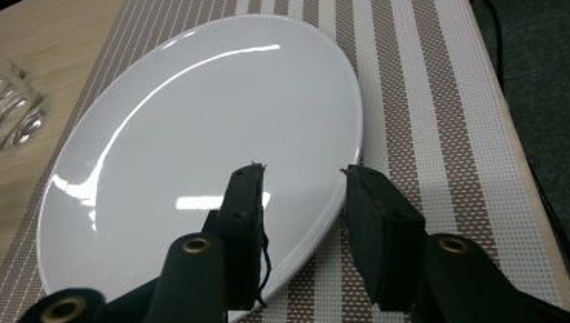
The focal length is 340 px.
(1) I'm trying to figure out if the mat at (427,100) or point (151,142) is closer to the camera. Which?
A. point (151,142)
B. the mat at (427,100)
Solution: B
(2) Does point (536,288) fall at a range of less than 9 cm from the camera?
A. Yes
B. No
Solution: B
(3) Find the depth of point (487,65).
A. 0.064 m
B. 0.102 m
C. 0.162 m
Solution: C
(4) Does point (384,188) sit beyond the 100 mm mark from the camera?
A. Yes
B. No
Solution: B
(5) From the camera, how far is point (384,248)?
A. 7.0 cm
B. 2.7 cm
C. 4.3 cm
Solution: A
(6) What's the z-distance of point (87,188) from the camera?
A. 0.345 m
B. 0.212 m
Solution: B
